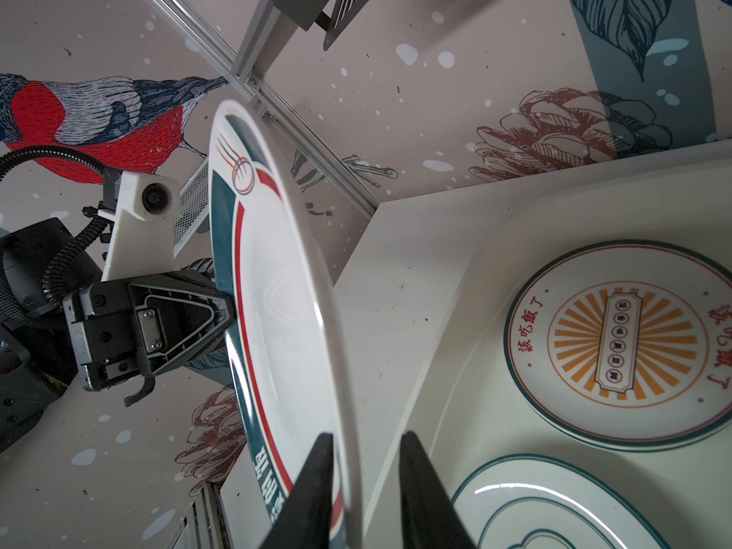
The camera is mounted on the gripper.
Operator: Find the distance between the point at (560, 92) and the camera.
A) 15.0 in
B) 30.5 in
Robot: A
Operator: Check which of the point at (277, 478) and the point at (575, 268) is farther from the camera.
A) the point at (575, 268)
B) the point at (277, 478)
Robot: A
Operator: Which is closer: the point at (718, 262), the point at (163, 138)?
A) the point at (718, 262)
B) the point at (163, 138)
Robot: A
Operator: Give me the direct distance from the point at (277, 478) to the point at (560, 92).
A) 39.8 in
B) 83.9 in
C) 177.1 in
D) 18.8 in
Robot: D
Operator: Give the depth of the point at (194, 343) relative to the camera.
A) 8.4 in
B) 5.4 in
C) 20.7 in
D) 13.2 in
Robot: A
